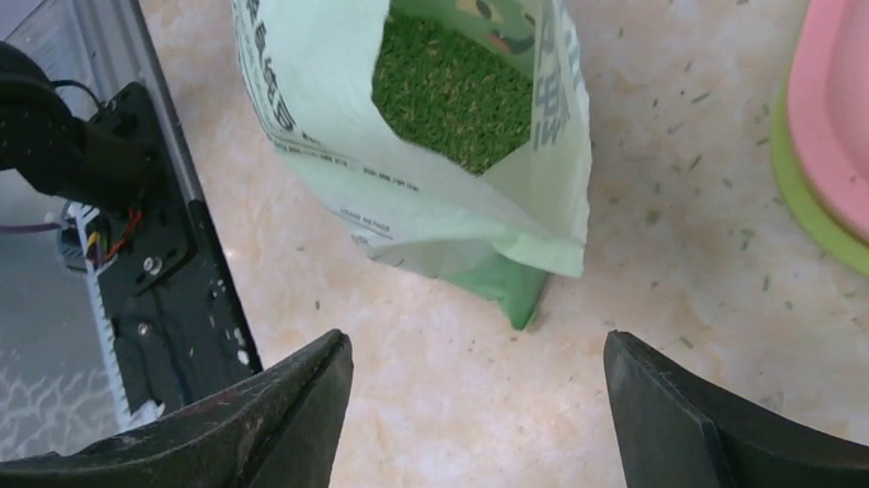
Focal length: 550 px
Still short of the pale green bag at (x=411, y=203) after the jaws advance 0.08 m straight ahead? (Y/N)
N
Can you confirm the pale green bag lies to the right of the end effector? (Y/N)
N
